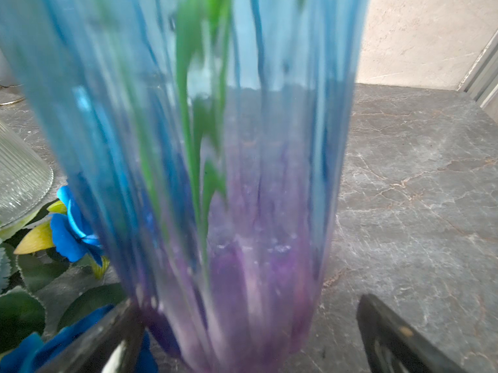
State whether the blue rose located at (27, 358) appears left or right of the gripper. Left
